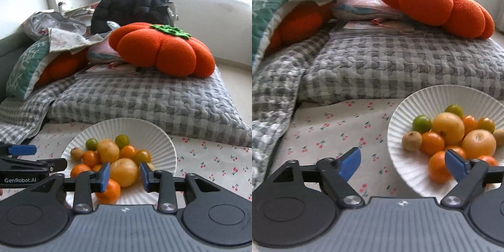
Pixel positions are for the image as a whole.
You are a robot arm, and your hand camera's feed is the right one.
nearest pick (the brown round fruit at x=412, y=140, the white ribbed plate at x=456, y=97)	The brown round fruit
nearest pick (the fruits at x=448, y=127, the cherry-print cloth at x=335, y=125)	The fruits
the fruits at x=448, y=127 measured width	5 centimetres
